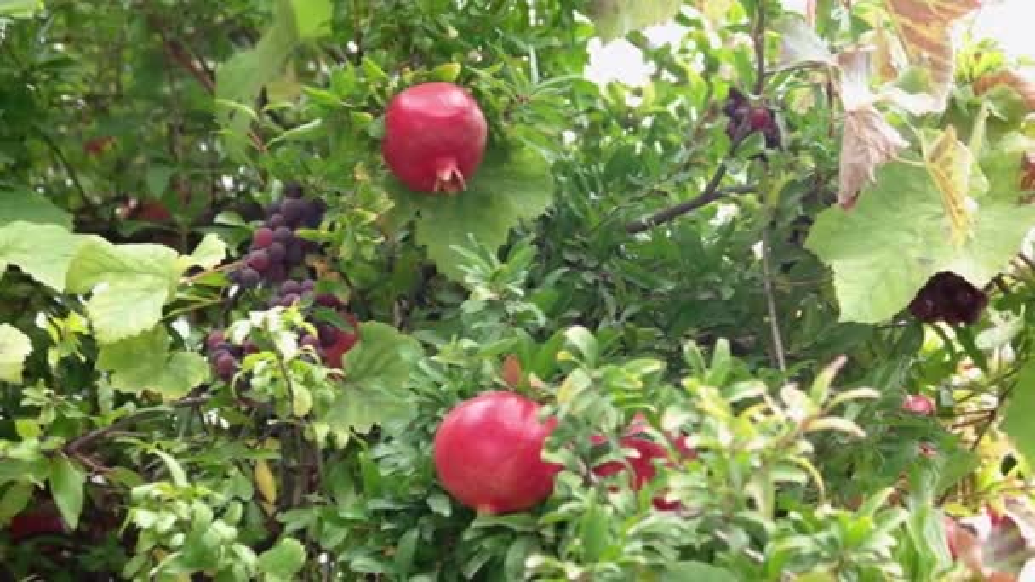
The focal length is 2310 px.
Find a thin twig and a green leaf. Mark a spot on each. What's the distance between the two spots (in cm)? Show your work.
Thin twig: at (771, 303), depth ≈ 178.6 cm
Green leaf: at (477, 206), depth ≈ 188.1 cm
Gap in the image plane ≈ 24.2 cm
Depth gap = 188.1 - 178.6 = 9.5 cm
Straight-line distance = sqrt(gap in the image plane^2 + depth gap^2) = sqrt(24.2^2 + 9.5^2) = 26.0 cm
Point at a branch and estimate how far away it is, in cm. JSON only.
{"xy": [690, 205], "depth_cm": 189.0}
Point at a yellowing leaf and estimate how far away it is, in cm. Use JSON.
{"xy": [952, 182], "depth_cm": 165.2}
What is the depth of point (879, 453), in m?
1.743
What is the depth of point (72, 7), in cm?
225.9
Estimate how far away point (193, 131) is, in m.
2.290
